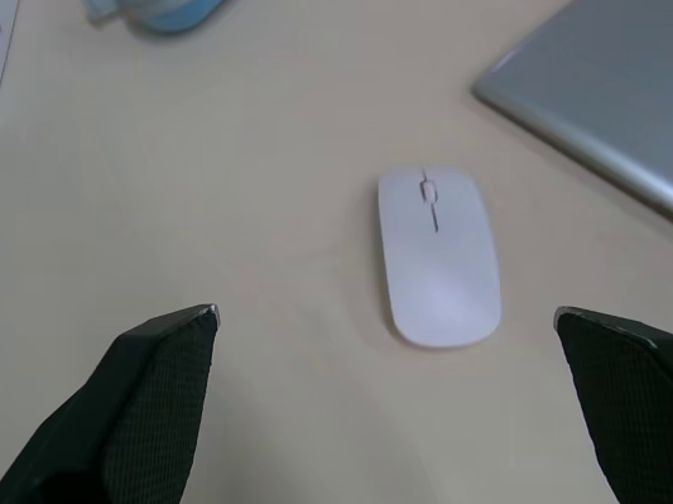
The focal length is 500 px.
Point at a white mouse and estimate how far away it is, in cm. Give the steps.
Location: (441, 260)
Opposite edges: (386, 263), (493, 249)
Apparent size = sqrt((493 - 386)**2 + (263 - 249)**2) = 108 px
Actual size ~ 5.5 cm
Depth = focal length * actual size / apparent size = 500 * 5.5 / 108 = 25.5 cm
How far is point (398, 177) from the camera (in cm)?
28.7
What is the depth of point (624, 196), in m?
0.283
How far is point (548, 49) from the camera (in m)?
0.332
